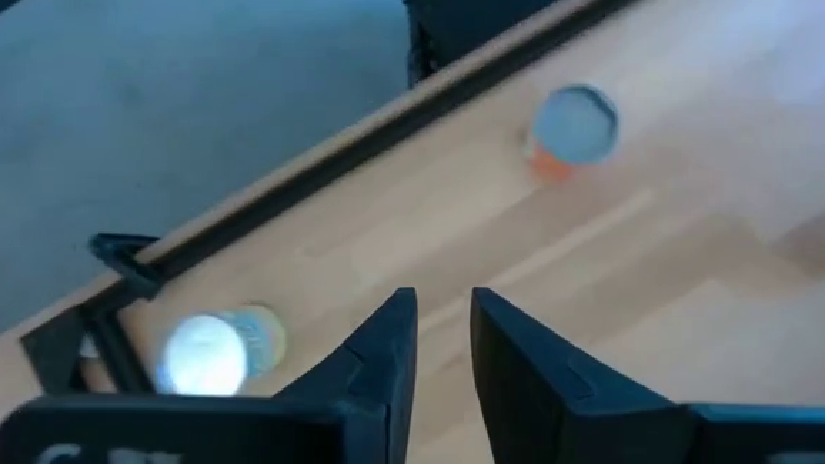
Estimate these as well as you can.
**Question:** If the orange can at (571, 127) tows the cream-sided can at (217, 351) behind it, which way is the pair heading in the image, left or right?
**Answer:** right

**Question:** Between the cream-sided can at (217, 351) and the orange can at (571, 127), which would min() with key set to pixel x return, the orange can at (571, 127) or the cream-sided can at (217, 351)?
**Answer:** the cream-sided can

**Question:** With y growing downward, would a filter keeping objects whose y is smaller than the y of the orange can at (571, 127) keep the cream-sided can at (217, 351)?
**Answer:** no

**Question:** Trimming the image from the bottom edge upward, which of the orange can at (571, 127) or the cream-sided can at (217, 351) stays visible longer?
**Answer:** the orange can

